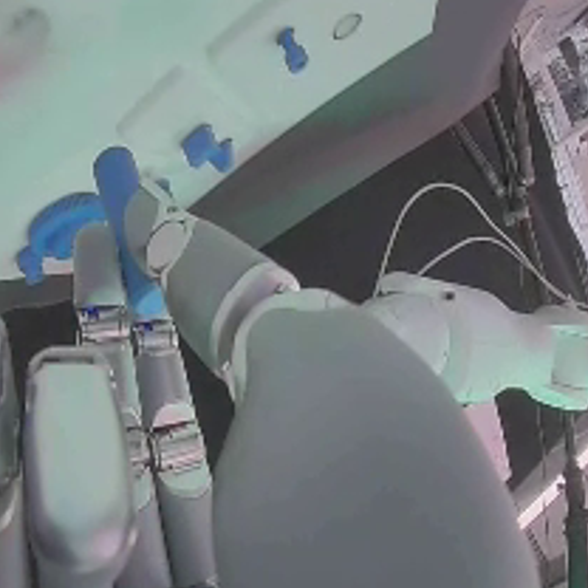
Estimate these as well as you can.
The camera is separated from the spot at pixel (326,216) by 0.78 m.
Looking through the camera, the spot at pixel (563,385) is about 0.45 m away.
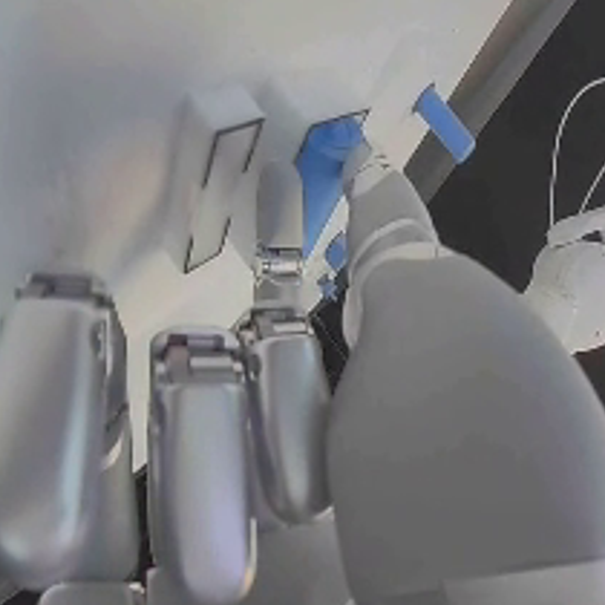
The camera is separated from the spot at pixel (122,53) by 0.07 m.
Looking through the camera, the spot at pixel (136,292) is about 0.14 m away.
